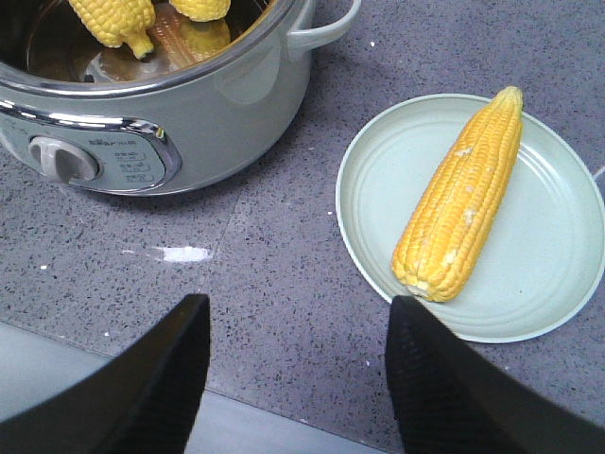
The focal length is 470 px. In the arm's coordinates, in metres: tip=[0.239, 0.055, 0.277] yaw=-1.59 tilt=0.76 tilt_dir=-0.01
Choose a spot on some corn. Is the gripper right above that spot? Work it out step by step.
Corn: at (438, 250)
Going straight down, the gripper lands at: (299, 375)
Error right in the image ≈ 0.091 m
Error up in the image ≈ 0.077 m
Image right, in the arm's axes = (cos(yaw), sin(yaw)) = (cos(-1.59), sin(-1.59)) = (-0.019, -1.000)
Image up, in the arm's axes = (-sin(yaw), cos(yaw)) = (1.000, -0.019)
Move = error right · image right + error up · image up = 0.091 · (-0.019, -1.000) + 0.077 · (1.000, -0.019) = (0.075, -0.092) m
Target = tip + move = (0.239, 0.055) + (0.075, -0.092) = (0.314, -0.037) m
Length of the move = √(0.075² + (-0.092)²) = 0.119 m
Lined up (within 0.02 m)? 0.119 ≥ 0.02, so no
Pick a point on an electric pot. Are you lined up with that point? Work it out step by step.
Electric pot: at (173, 131)
Going straight down, the gripper lands at: (299, 375)
Error right in the image ≈ -0.078 m
Error up in the image ≈ 0.132 m
Image right, in the arm's axes = (cos(yaw), sin(yaw)) = (cos(-1.59), sin(-1.59)) = (-0.019, -1.000)
Image up, in the arm's axes = (-sin(yaw), cos(yaw)) = (1.000, -0.019)
Move = error right · image right + error up · image up = -0.078 · (-0.019, -1.000) + 0.132 · (1.000, -0.019) = (0.133, 0.075) m
Target = tip + move = (0.239, 0.055) + (0.133, 0.075) = (0.372, 0.130) m
Length of the move = √(0.133² + 0.075²) = 0.153 m
Lined up (within 0.02 m)? 0.153 ≥ 0.02, so no
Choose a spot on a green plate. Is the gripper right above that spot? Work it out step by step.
Green plate: at (539, 271)
Going straight down, the gripper lands at: (299, 375)
Error right in the image ≈ 0.175 m
Error up in the image ≈ 0.074 m
Image right, in the arm's axes = (cos(yaw), sin(yaw)) = (cos(-1.59), sin(-1.59)) = (-0.019, -1.000)
Image up, in the arm's axes = (-sin(yaw), cos(yaw)) = (1.000, -0.019)
Move = error right · image right + error up · image up = 0.175 · (-0.019, -1.000) + 0.074 · (1.000, -0.019) = (0.071, -0.176) m
Target = tip + move = (0.239, 0.055) + (0.071, -0.176) = (0.310, -0.121) m
Length of the move = √(0.071² + (-0.176)²) = 0.190 m
Lined up (within 0.02 m)? 0.190 ≥ 0.02, so no
